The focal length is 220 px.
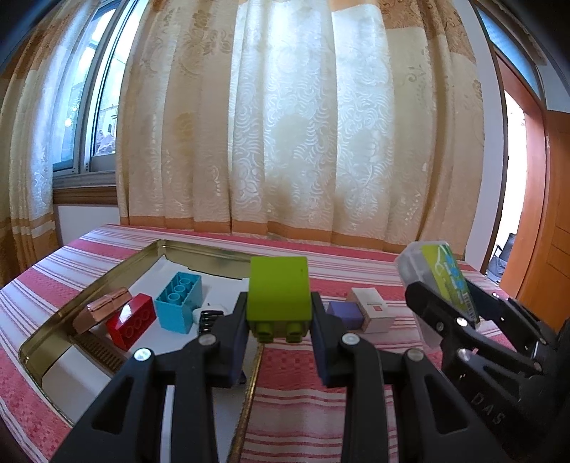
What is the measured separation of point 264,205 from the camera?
1.637 ft

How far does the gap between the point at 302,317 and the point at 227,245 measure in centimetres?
39.0

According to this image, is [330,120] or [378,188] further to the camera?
[378,188]

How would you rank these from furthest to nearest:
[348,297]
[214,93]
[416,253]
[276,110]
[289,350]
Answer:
[276,110], [214,93], [348,297], [289,350], [416,253]

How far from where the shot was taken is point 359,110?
16.13 inches

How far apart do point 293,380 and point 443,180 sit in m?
0.59

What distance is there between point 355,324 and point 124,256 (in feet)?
1.36

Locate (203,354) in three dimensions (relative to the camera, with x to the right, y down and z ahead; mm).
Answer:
(-27, 40, 68)

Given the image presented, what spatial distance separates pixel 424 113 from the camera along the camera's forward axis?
38.9cm

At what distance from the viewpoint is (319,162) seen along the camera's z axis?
447 mm

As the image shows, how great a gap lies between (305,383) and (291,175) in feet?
1.38

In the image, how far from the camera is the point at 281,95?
42.9 cm

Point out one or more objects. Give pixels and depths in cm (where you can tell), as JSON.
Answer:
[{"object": "red brick", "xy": [132, 321], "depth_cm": 17.0}, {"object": "gold-rimmed tin tray", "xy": [89, 292]}, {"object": "lime-green toy brick", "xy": [279, 296], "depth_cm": 10.5}, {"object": "turquoise brick", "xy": [178, 301], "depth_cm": 20.0}]

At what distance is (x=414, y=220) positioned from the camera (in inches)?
20.12

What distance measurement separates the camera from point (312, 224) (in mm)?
515

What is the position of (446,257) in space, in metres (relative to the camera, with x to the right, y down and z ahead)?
(0.126, 0.010, 0.128)

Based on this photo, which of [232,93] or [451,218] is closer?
[232,93]

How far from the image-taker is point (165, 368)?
0.06 m
